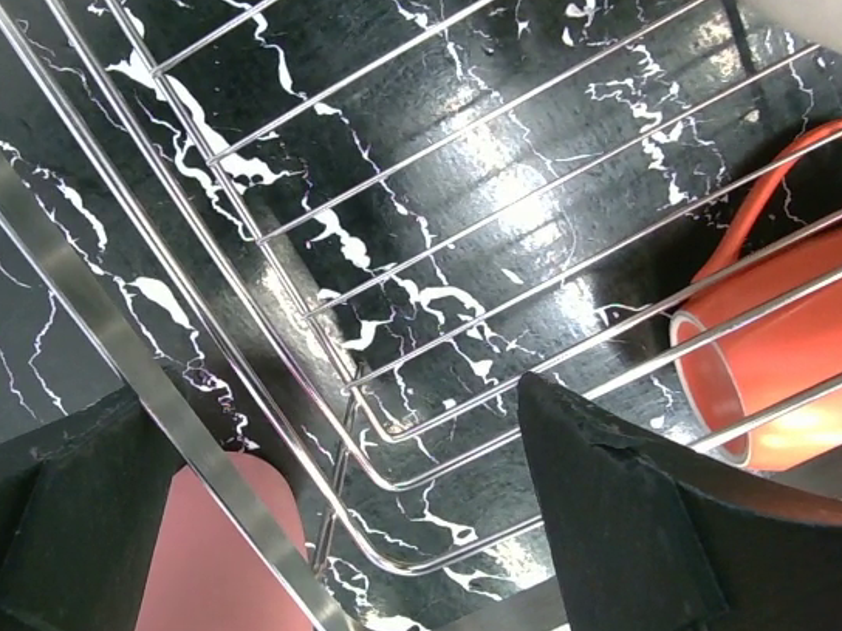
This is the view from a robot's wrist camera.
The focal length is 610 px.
### How far is the orange mug at column 802, row 344 from the end of the gripper fingers?
(A) 13.8 cm
(B) 7.6 cm
(C) 24.8 cm
(A)

### Could you estimate how far the dish rack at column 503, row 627 is from the fingertips of the gripper?
(A) 4.6 cm
(B) 7.1 cm
(B)

